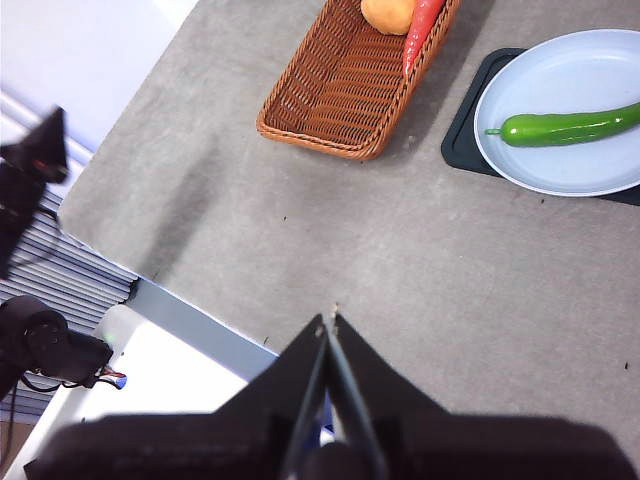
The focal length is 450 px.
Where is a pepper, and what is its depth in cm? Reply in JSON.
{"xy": [527, 129], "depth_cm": 44.0}
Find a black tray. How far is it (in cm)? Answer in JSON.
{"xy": [461, 152], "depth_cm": 49.8}
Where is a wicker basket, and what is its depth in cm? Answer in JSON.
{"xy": [338, 99], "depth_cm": 60.5}
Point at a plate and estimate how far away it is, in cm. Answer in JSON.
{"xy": [583, 70], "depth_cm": 47.2}
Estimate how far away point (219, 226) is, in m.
0.626
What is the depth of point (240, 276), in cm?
57.2
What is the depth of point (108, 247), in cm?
71.3
